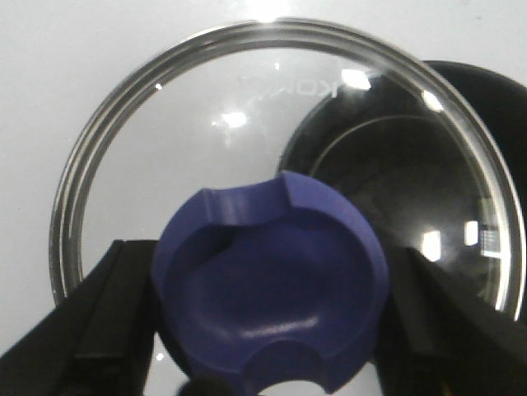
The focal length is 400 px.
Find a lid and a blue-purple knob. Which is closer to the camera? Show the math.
Lid: at (251, 99), depth ~ 30.3 cm
Blue-purple knob: at (269, 271), depth ~ 9.0 cm
Comparison: 9.0 < 30.3
Closer: blue-purple knob
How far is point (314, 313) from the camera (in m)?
0.091
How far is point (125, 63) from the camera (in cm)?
34.7
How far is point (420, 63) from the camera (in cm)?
17.8
